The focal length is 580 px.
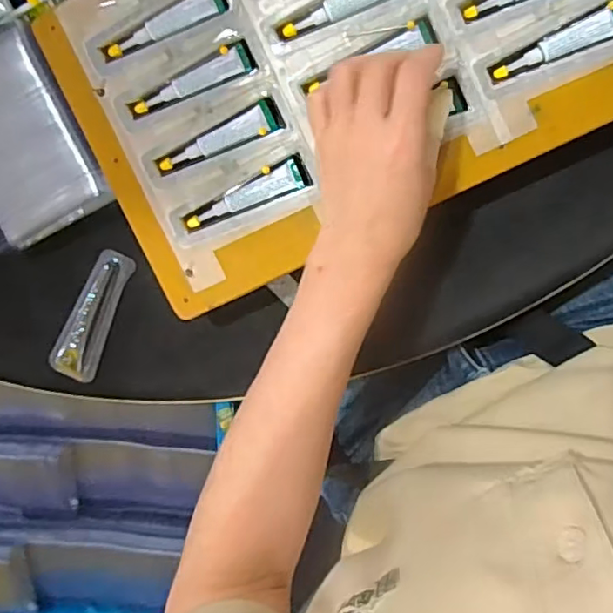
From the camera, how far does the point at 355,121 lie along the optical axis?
0.31 metres

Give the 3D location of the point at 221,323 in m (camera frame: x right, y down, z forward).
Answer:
(-0.064, 0.011, 0.462)

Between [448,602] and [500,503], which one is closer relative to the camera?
[448,602]

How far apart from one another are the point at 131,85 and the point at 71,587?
0.63 metres

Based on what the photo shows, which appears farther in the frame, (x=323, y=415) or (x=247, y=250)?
(x=247, y=250)

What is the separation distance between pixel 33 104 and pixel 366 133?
273mm

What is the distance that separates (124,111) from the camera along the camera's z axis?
0.40m

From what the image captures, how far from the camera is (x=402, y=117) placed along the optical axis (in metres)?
0.30

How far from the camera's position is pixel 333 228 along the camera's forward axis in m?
0.34

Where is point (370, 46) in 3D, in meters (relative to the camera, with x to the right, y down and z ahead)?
(0.041, -0.168, 0.354)

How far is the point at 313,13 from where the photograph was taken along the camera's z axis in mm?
363

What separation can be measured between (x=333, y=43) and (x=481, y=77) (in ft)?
0.32

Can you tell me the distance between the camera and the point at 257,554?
1.112 ft

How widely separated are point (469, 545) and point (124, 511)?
67.2cm

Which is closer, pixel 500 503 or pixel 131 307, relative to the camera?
pixel 500 503

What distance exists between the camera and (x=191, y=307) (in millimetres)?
416

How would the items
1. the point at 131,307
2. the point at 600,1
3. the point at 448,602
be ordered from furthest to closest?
1. the point at 131,307
2. the point at 600,1
3. the point at 448,602

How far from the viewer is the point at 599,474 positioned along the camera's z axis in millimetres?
234

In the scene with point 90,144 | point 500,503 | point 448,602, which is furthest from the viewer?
point 90,144

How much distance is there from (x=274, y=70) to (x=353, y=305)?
165 mm

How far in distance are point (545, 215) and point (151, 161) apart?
27.5 cm

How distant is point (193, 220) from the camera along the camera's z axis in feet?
1.34

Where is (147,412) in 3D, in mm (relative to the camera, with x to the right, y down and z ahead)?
(-183, 120, 726)
